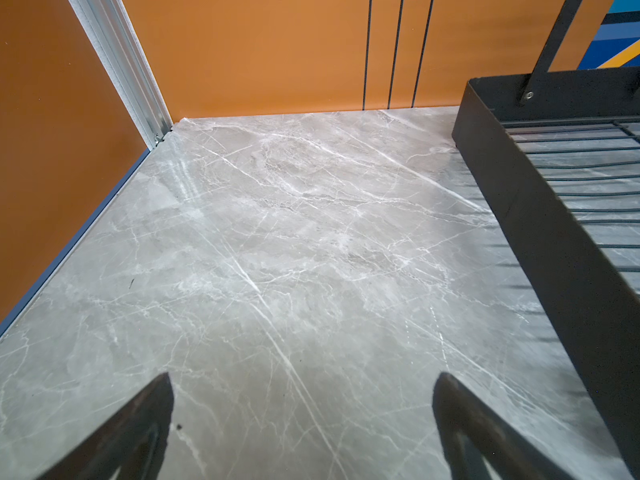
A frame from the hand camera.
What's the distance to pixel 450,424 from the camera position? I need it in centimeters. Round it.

9 cm

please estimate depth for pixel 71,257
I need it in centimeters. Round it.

24 cm

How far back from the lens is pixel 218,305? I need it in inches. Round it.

8 in

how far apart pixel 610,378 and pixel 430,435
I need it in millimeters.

85 mm

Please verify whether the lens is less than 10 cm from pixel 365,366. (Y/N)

N

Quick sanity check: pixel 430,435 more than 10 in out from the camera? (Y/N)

N

